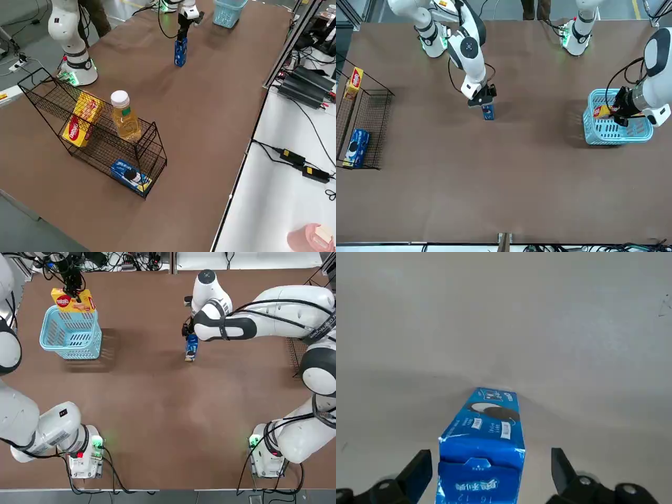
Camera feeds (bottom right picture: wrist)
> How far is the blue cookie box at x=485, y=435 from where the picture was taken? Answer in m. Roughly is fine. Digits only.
0.15
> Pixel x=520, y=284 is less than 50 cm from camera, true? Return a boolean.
true
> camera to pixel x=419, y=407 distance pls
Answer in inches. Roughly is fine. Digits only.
12
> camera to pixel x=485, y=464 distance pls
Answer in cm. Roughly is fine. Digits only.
14
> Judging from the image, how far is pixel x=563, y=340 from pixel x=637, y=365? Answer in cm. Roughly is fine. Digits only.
12
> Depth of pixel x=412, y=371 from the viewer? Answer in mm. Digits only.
310
